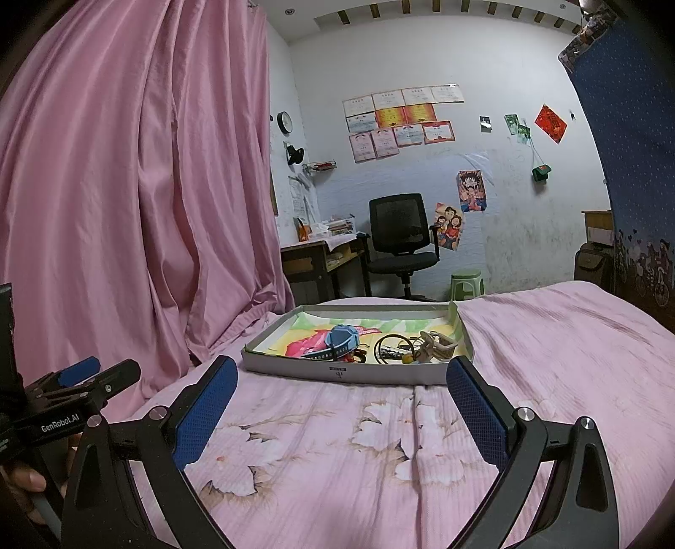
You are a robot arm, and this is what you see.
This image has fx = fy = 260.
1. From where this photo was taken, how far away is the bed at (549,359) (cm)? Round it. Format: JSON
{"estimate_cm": 27}
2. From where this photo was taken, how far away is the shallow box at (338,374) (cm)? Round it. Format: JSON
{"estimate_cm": 34}
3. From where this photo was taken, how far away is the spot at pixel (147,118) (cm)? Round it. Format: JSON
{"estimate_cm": 47}
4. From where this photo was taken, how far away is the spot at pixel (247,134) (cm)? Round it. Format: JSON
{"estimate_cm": 103}
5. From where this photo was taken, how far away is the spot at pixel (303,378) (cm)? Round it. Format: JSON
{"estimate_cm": 36}
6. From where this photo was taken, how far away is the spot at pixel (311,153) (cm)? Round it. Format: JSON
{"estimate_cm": 223}
